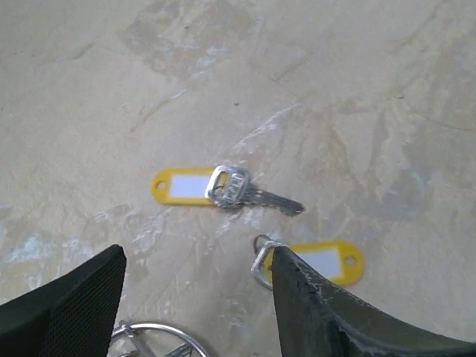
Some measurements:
Side of the silver key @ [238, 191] the gripper is on (as seen in the image): left
Decreasing the gripper's distance from the yellow tag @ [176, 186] requires a lateral move to the left.
